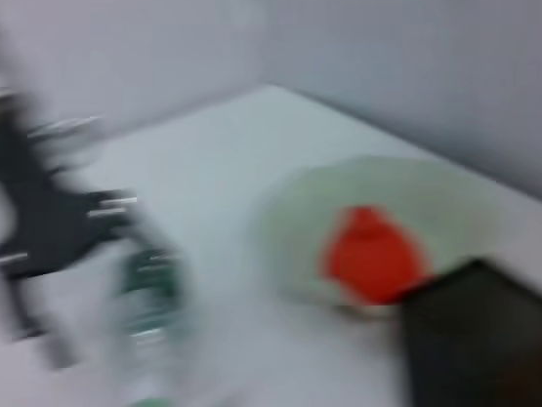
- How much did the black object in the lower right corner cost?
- Can't tell from the photo.
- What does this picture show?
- A blurry view of a white surface with a bright red object by a pale green round plate-like item, a black object at the lower right, and dark gripper parts and a green-and-clear item on the left.
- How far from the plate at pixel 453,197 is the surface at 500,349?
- 268mm
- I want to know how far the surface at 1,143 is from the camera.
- 394mm
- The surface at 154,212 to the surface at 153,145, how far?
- 184mm
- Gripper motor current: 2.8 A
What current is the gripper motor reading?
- 2.8 A
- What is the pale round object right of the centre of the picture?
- It looks like a plate.
